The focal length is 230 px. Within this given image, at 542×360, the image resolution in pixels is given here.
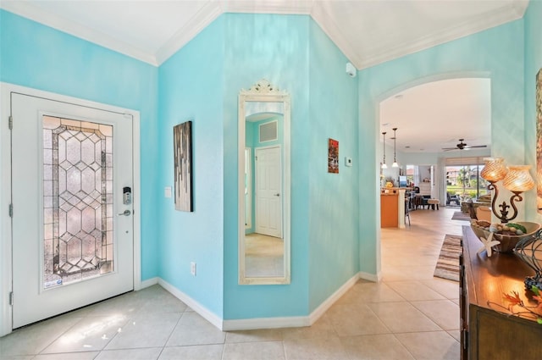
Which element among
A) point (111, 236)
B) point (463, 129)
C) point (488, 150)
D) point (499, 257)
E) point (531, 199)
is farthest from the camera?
point (488, 150)

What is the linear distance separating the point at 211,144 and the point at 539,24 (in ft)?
9.25

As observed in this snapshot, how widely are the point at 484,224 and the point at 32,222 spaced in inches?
143

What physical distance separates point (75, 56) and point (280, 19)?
2.08 metres

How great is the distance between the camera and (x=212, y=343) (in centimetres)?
186

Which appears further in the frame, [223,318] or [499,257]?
[223,318]

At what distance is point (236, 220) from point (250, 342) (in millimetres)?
979

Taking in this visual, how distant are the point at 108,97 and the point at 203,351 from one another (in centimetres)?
267

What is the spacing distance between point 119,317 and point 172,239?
2.77 feet

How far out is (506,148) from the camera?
212 cm

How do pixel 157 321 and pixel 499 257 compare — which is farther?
pixel 157 321

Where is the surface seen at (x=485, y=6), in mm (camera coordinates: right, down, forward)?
(1926, -1558, 2080)

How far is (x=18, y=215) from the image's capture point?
2.02 metres

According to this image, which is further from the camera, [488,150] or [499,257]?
[488,150]

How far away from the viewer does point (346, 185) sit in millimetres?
2814

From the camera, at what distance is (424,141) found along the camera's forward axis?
8.53 meters

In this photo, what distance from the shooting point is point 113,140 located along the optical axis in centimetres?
258

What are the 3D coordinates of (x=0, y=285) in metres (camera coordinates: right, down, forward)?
(-2.27, 0.88, 1.95)

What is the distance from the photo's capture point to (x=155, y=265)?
292cm

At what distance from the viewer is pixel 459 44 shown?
2.39 metres

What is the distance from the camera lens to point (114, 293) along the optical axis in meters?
2.58

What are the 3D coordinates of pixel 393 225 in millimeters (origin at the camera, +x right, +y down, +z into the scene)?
(3387, 1266, 6418)

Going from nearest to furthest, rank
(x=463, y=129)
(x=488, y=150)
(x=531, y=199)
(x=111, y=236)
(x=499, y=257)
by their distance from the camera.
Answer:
(x=499, y=257) → (x=531, y=199) → (x=111, y=236) → (x=463, y=129) → (x=488, y=150)
